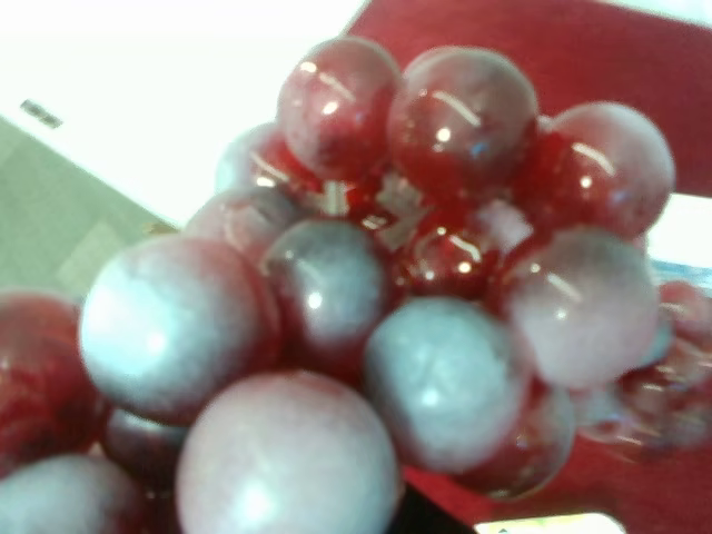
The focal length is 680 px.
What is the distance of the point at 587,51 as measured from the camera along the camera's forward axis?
0.609 m

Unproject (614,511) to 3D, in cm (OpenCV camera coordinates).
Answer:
(15.3, 14.0, 41.8)

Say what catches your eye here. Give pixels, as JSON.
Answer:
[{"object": "grapes", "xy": [367, 302]}]

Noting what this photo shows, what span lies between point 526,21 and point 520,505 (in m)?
0.456

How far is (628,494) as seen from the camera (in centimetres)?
41.6

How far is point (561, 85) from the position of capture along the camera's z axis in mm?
605

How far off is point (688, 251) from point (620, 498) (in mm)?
170

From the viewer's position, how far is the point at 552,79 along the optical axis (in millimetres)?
613

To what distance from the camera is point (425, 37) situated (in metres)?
0.737

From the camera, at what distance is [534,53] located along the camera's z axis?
2.096ft

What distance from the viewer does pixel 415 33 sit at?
0.746m

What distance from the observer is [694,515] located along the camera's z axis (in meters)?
0.391

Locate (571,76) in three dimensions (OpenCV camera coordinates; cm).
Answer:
(18.3, -18.0, 60.4)
